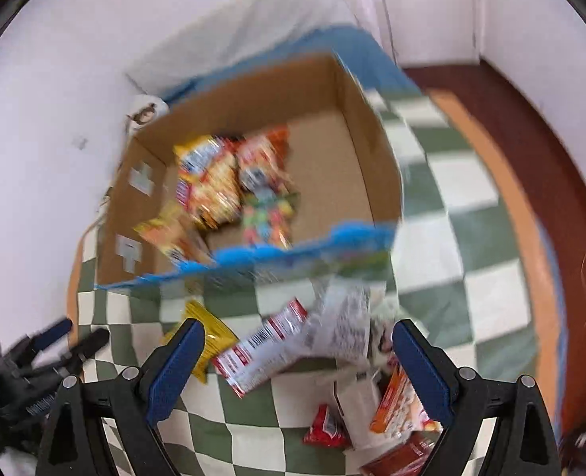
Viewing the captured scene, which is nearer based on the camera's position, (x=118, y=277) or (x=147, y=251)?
(x=118, y=277)

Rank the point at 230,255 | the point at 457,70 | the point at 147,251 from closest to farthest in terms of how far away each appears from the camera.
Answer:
the point at 230,255
the point at 147,251
the point at 457,70

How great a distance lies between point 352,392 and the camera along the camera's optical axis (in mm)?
215

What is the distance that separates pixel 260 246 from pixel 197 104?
0.722ft

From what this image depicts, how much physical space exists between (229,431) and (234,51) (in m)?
1.736

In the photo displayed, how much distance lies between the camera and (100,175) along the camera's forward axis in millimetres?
973

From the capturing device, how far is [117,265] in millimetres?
271

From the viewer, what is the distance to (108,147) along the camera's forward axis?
3.381 feet

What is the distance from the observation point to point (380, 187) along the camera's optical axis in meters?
0.224

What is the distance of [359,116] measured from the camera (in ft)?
0.768

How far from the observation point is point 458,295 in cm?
21.2

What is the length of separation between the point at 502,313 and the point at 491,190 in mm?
152

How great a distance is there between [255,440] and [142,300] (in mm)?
270

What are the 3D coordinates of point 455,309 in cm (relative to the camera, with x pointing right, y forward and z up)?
(17.0, 20.9, -7.3)

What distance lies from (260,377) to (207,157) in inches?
12.06

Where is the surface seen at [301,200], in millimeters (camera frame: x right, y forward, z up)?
(11, 302, 47)

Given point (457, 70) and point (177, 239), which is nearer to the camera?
point (177, 239)

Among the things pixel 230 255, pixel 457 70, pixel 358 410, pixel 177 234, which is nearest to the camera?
pixel 230 255

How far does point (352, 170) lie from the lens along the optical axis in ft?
0.976

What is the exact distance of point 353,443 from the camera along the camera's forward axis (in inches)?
7.51

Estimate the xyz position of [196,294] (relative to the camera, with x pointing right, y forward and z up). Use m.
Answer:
(-0.127, 0.299, -0.073)

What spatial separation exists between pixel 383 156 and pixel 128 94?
178.3 centimetres

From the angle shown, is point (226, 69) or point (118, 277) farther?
point (226, 69)
